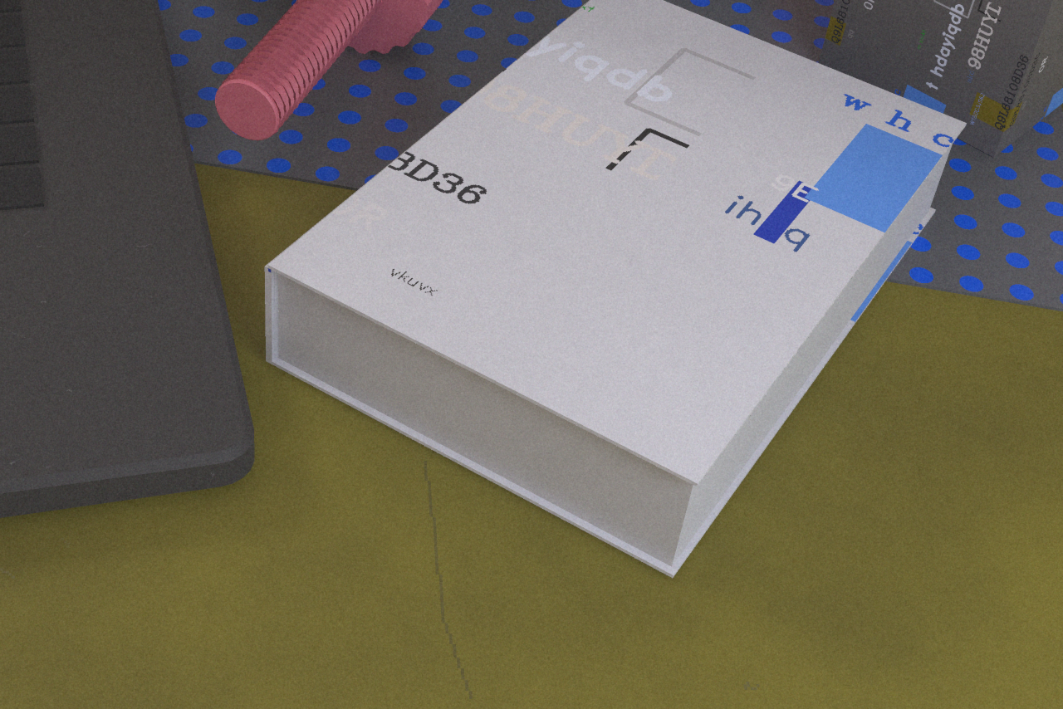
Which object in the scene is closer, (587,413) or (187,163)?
(587,413)

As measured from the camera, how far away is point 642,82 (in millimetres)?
456

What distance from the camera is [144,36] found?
482 millimetres

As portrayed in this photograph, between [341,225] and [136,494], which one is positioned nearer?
[136,494]

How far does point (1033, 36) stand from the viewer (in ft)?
1.555

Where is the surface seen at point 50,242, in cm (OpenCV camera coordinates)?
(-12.4, -2.9, 41.1)

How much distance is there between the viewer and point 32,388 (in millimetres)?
374

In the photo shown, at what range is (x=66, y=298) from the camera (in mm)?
397

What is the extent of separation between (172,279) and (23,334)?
0.040 metres

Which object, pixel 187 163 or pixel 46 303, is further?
pixel 187 163

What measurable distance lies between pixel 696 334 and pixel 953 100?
0.172 metres

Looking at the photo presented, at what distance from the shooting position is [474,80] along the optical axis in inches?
19.90

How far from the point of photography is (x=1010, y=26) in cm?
47.8

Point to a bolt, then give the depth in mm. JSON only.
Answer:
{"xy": [310, 56], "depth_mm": 455}

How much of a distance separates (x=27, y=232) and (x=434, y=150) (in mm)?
107

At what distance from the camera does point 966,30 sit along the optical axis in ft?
1.603

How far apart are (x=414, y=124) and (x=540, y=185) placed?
0.083m

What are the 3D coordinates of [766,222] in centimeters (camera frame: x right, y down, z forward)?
(6.1, -3.4, 41.5)
